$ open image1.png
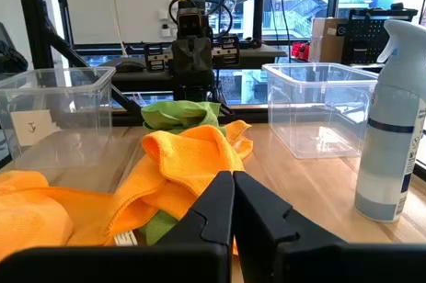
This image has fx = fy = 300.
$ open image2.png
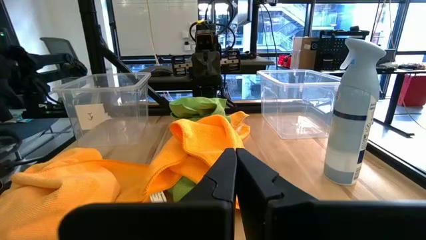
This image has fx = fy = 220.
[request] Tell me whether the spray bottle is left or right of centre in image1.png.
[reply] right
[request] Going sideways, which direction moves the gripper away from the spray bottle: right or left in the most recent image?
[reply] left
